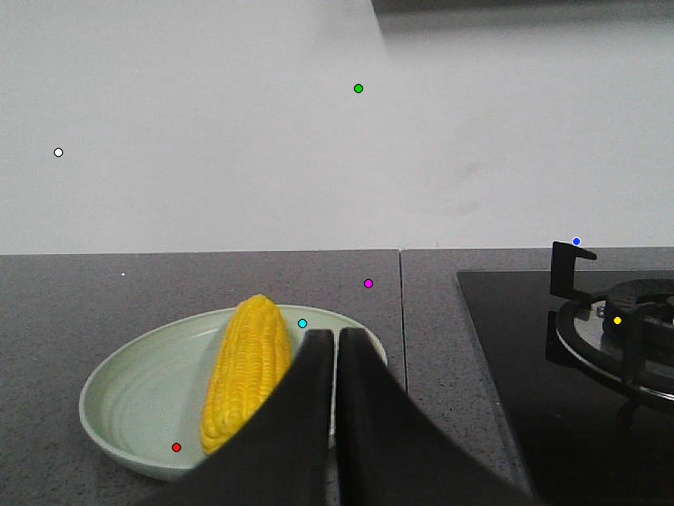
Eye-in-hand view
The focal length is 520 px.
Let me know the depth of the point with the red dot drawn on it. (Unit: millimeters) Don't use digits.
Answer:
three hundred twelve millimetres
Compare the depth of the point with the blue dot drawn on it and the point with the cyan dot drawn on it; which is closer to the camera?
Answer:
the point with the cyan dot drawn on it
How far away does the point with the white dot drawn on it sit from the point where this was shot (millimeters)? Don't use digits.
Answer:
six hundred seventy-six millimetres
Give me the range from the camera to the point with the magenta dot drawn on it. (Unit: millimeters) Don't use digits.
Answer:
five hundred eighty-one millimetres
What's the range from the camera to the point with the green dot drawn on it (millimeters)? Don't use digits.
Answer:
six hundred twenty-five millimetres
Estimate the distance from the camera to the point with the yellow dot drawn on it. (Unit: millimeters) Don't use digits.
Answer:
four hundred ten millimetres
